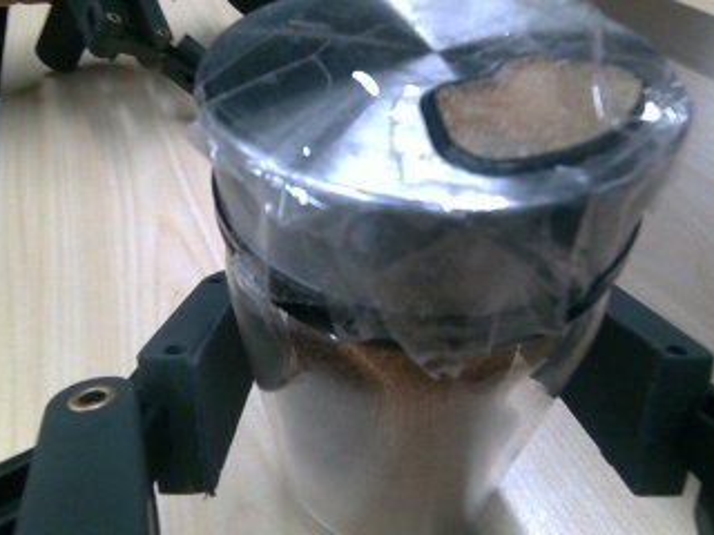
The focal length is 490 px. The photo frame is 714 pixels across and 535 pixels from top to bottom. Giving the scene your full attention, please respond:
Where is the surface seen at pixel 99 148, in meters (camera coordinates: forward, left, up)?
(0.232, 0.124, 0.058)

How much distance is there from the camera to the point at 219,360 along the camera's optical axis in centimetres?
7.9

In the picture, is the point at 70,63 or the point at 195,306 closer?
the point at 195,306

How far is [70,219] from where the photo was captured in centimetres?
19.8

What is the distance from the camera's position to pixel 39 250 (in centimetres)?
18.7

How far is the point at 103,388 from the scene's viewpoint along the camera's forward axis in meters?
0.067

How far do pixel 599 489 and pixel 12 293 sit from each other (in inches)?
7.73

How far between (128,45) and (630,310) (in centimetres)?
21.5

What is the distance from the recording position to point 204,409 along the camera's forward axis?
72 mm

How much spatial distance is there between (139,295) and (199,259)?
24mm

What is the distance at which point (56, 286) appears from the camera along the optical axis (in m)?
0.173

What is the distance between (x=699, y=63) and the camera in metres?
0.245

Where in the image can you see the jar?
(431, 168)

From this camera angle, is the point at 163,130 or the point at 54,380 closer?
the point at 54,380

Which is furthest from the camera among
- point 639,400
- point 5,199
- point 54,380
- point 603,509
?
point 5,199

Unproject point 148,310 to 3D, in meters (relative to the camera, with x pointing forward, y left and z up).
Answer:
(0.162, 0.070, -0.015)

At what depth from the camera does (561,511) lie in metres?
0.112
